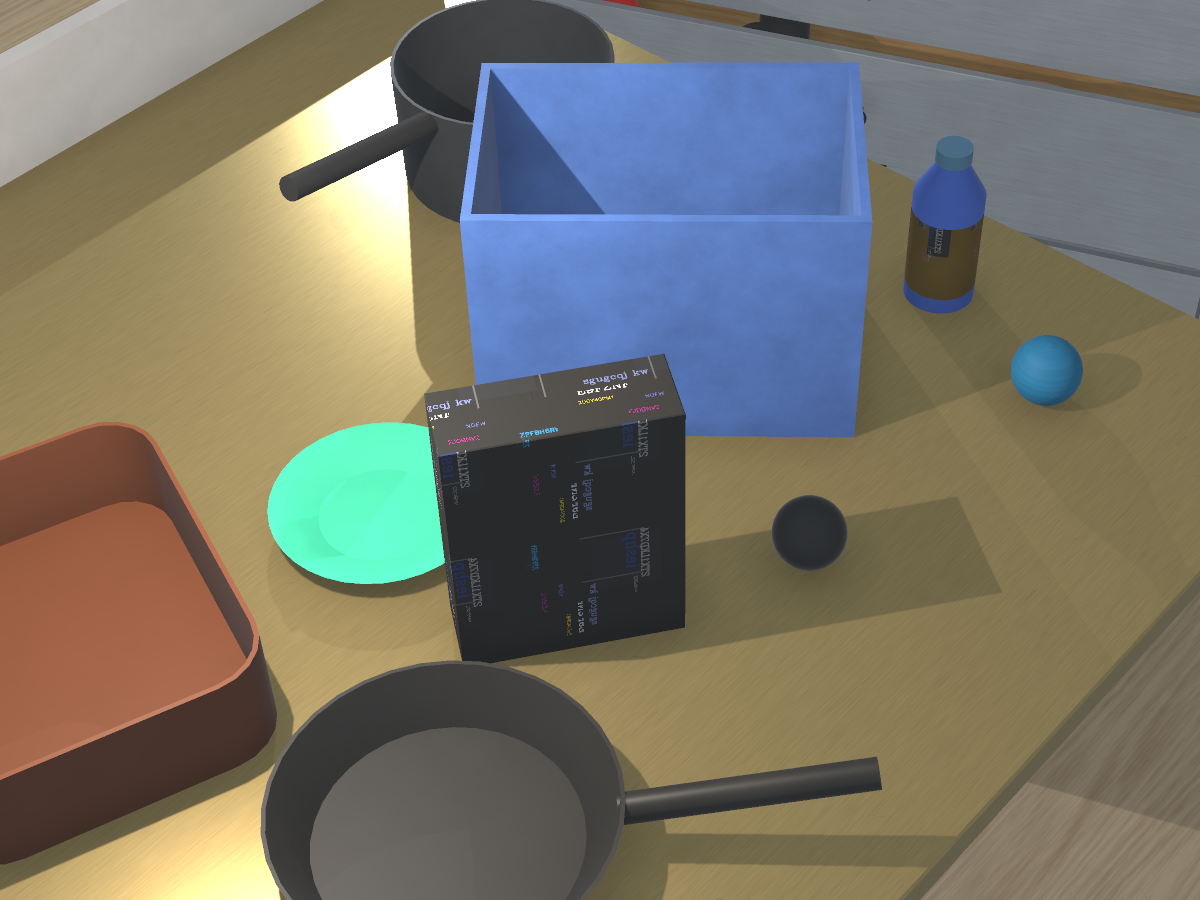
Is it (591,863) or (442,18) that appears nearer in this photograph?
(591,863)

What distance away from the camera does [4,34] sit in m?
3.711

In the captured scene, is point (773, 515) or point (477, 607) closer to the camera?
point (477, 607)

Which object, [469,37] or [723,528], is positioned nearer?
[723,528]

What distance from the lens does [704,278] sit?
1525 millimetres

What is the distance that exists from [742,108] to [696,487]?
12.22 inches

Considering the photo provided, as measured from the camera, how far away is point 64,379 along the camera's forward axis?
171.1 centimetres

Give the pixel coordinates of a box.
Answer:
(562, 507)

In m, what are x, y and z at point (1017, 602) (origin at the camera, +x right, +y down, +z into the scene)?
(0.308, 0.113, 1.511)

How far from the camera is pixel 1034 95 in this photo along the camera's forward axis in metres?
2.386

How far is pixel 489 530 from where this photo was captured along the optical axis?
4.542ft

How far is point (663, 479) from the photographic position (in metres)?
1.386

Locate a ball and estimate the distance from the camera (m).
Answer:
(809, 533), 1.498 m

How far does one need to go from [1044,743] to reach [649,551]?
0.305 meters

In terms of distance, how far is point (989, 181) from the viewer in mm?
2492

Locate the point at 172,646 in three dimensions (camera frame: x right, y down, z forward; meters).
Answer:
(-0.313, 0.144, 1.500)

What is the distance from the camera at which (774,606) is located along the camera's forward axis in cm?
151.4

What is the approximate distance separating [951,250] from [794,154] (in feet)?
0.500

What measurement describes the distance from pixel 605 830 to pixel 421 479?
37.8cm
